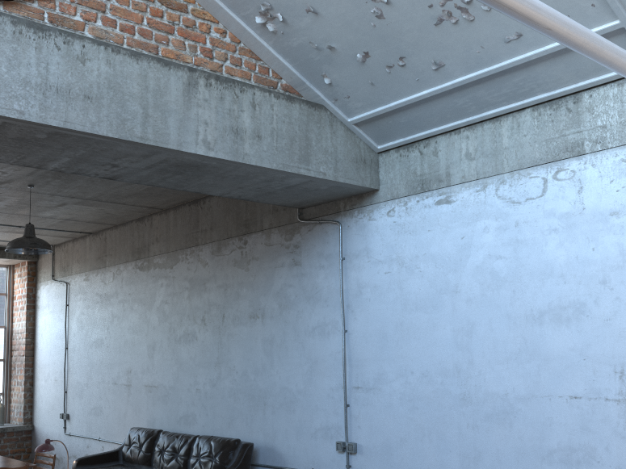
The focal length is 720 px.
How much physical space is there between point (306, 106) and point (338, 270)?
65.8 inches

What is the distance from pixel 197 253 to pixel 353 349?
9.66 ft

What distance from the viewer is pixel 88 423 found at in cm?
1072

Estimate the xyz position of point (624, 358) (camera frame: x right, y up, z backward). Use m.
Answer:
(2.11, -0.84, -4.83)

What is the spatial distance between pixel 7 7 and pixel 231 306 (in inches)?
173

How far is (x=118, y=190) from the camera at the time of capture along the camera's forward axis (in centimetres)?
847

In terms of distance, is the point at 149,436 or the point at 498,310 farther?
the point at 149,436

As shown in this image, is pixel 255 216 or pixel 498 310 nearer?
pixel 498 310

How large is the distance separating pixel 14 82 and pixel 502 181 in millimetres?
3599

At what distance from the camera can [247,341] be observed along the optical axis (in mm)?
7955

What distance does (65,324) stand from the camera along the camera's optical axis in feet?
37.9

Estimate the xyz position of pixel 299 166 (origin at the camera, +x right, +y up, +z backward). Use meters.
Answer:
(-0.12, 0.57, -6.03)

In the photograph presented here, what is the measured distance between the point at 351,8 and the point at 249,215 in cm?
335

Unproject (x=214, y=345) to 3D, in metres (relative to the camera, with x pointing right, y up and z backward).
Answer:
(-1.17, -1.32, -8.43)

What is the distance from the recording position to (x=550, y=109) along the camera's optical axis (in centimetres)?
544

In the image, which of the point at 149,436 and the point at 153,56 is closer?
the point at 153,56

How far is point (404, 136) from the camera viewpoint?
21.0 feet

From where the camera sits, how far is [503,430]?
545 cm

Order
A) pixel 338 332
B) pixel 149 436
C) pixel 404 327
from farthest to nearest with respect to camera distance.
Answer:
pixel 149 436
pixel 338 332
pixel 404 327

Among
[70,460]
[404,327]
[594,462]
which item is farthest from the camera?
[70,460]

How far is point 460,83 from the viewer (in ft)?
18.2

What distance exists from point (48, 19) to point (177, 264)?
4.75 m

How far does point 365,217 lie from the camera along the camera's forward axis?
267 inches
